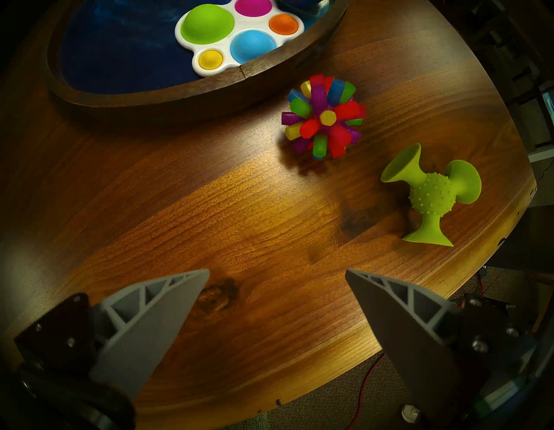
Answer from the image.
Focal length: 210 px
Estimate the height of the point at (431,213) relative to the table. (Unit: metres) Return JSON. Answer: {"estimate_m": 0.034}
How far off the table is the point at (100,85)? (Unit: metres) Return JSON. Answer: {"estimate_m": 0.015}
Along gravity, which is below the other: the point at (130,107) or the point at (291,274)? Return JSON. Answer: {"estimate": "point at (291,274)"}
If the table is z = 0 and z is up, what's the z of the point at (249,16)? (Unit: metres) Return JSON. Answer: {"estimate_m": 0.021}
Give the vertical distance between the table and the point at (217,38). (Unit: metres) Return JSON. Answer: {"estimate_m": 0.023}
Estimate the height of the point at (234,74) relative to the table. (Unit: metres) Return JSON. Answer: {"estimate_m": 0.050}
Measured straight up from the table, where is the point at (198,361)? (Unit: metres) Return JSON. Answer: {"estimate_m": 0.000}
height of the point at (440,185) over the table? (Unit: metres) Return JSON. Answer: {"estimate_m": 0.042}
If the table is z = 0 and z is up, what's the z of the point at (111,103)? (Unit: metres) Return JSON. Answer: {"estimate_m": 0.047}
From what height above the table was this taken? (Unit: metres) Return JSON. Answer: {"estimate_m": 0.213}
